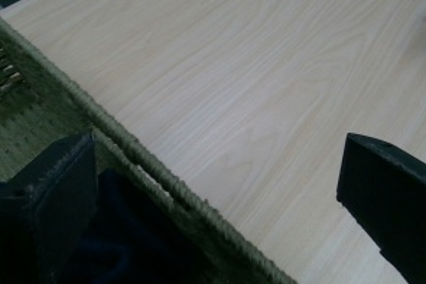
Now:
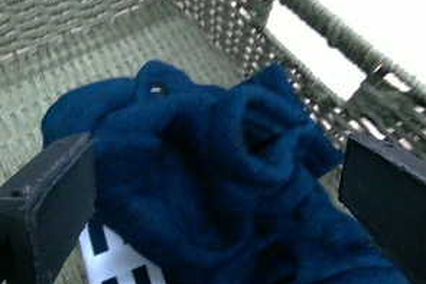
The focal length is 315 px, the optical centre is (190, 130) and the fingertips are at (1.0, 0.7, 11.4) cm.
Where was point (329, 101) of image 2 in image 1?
[162, 205]
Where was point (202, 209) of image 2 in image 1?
out of view
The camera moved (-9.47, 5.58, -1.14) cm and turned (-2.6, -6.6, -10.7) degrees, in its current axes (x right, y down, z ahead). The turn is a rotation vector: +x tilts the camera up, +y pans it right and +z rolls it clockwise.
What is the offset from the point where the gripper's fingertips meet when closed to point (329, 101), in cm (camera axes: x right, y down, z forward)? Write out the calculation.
In image 1: (162, 205)
Lens distortion: small
With the camera's turn undone = (162, 205) rotated by (2.6, 6.6, 10.7) degrees = (186, 187)
Parallax in x = 186 - 329 = -143 px
Pixels from centre = 186 - 190 = -4 px
Depth = (focal length * move right - pixels from centre * move ahead) / parallax = (315 * (-9.47) - (-4) * (-1.14)) / (-143) = (-2983.05 - 4.56) / (-143) = -2987.61 / (-143) = 20.9 cm
Right of the camera = (x - centre x) * depth / focal length = (329 - 190) * 20.9 / 315 = 9.2 cm
Down from the camera = (y - centre y) * depth / focal length = (101 - 130) * 20.9 / 315 = -1.9 cm
Offset = (right, down, depth) - fingertips = (9.2, -1.9, 20.9) - (1.0, 0.7, 11.4) = (8.2, -2.6, 9.5) cm
Between the fingers? no
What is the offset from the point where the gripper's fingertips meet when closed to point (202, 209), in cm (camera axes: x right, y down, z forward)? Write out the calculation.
In image 1: out of view, so can't triangulate
Depth by eye ≈ 17.5 cm
Right of the camera = (x - centre x) * depth / focal length = (202 - 190) * 17.5 / 315 = 0.7 cm
Down from the camera = (y - centre y) * depth / focal length = (209 - 130) * 17.5 / 315 = 4.4 cm
Offset = (right, down, depth) - fingertips = (0.7, 4.4, 17.5) - (1.0, 0.7, 11.4) = (-0.3, 3.7, 6.1) cm
Between the fingers? no
